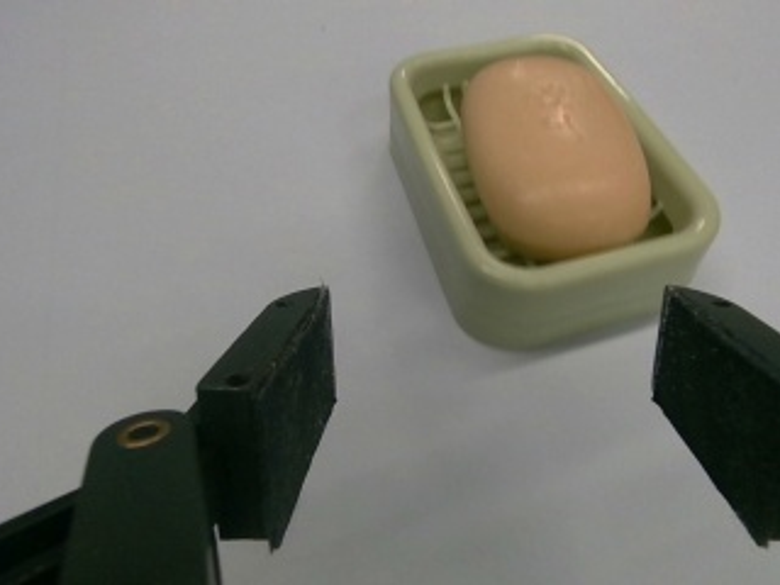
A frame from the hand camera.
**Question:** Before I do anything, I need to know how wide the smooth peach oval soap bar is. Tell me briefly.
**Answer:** roughly 0.054 metres

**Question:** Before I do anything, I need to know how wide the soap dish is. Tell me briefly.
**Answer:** roughly 0.089 metres

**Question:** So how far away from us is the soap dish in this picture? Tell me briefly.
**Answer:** Approximately 0.152 metres.

